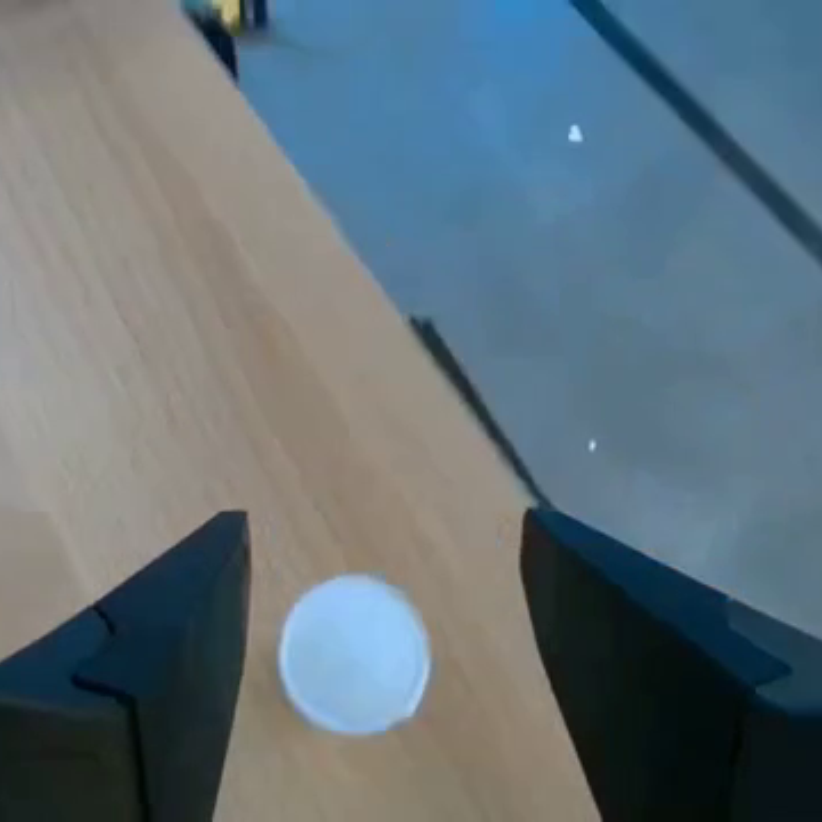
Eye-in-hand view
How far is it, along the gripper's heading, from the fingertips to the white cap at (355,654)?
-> 0.9 cm.
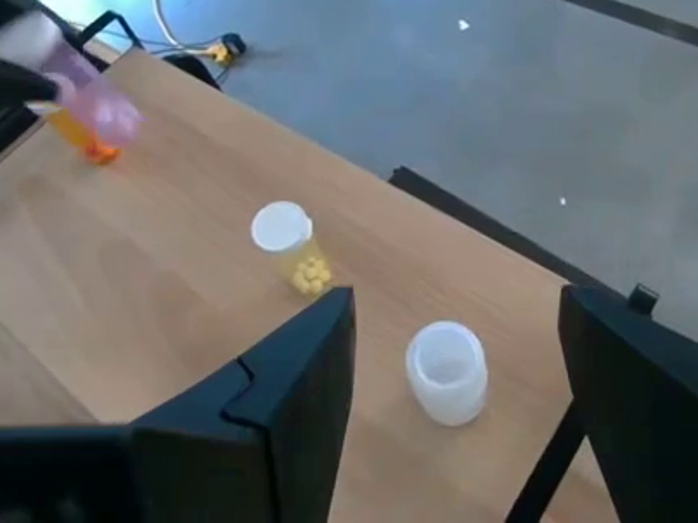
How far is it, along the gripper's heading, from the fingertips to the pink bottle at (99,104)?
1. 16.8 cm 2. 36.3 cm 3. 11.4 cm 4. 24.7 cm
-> 1
